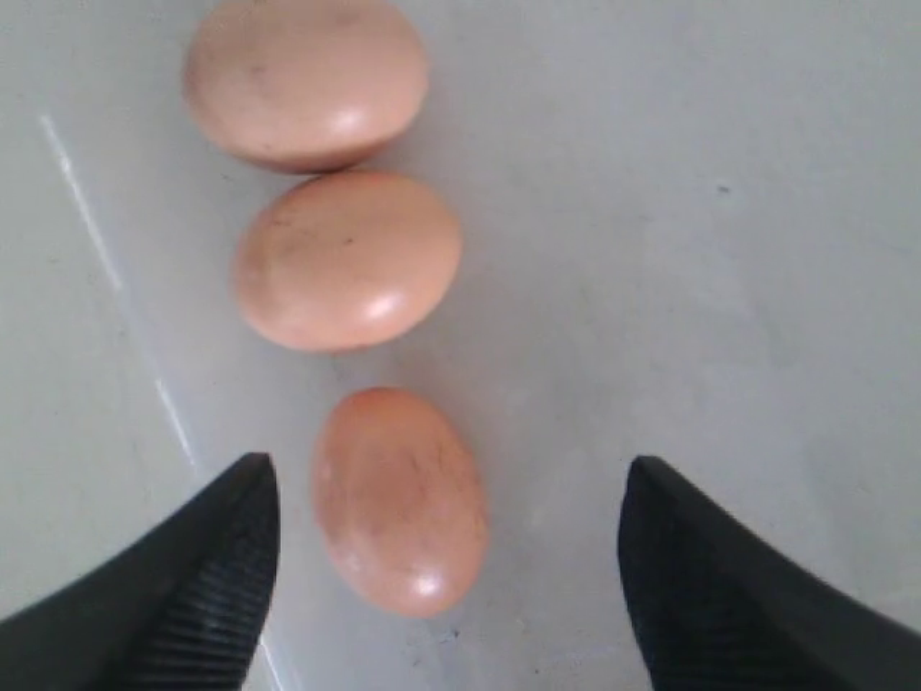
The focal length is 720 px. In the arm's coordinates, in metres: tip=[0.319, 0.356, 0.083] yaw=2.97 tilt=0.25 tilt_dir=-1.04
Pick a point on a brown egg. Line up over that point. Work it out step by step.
Brown egg: at (397, 490)
Going straight down, the gripper lands at: (493, 390)
Offset right in the picture ~ -0.018 m
Offset up in the picture ~ -0.014 m
Picture right, in the arm's axes = (cos(yaw), sin(yaw)) = (cos(2.97), sin(2.97)) = (-0.985, 0.171)
Picture up, in the arm's axes = (-sin(yaw), cos(yaw)) = (-0.171, -0.985)
Move = offset right * picture right + offset up * picture up = -0.018 * (-0.985, 0.171) + (-0.014) * (-0.171, -0.985) = (0.020, 0.011) m
New position = tip + move = (0.319, 0.356) + (0.020, 0.011) = (0.339, 0.367) m
Distance to move = sqrt(0.020**2 + 0.011**2) = 0.023 m
Already lined up (within 0.02 m)? 0.023 >= 0.02, so no
